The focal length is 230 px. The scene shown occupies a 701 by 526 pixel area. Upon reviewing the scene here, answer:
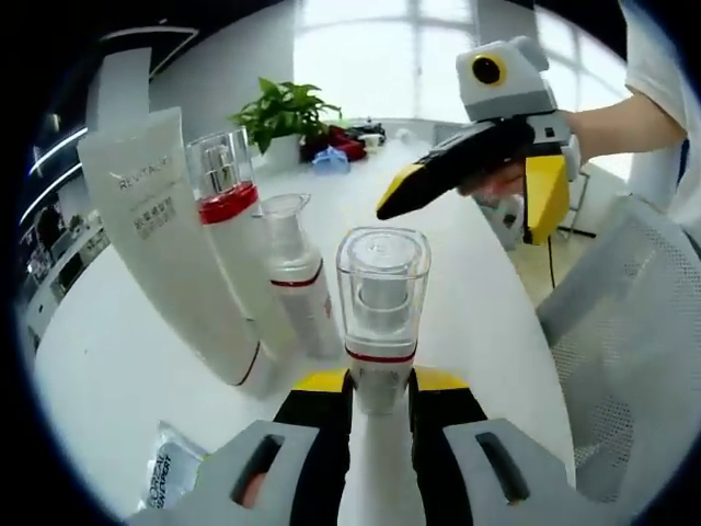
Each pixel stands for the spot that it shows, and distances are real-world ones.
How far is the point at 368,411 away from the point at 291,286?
0.090m

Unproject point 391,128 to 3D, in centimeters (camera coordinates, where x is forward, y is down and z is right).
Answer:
(177.8, -124.4, 16.1)

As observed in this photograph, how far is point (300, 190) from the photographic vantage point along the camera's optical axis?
51.7 centimetres

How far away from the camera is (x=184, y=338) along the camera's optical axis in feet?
0.275

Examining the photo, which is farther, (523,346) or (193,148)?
(523,346)

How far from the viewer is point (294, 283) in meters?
0.116

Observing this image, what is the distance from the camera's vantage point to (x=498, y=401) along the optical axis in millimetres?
132

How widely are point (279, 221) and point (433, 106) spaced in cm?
218.3

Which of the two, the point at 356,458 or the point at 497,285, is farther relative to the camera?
the point at 497,285

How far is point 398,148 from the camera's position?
3.553 ft

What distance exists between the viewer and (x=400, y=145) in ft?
3.895

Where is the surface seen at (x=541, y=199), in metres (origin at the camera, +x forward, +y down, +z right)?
(0.068, -0.026, 0.064)

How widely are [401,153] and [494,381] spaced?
970 millimetres

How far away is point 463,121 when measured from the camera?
5.550 ft

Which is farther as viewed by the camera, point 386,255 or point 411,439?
point 411,439

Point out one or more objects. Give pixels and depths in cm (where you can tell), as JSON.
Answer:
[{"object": "small pump bottle", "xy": [298, 285], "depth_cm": 11.7}, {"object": "red-collared bottle", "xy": [232, 236], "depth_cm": 10.7}, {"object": "clear-capped bottle", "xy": [382, 318]}, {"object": "potted plant", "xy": [279, 115], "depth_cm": 56.8}, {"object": "tall white tube", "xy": [171, 236]}]

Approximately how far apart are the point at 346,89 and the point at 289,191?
178.3cm

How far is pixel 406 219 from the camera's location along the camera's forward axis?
36.6 cm
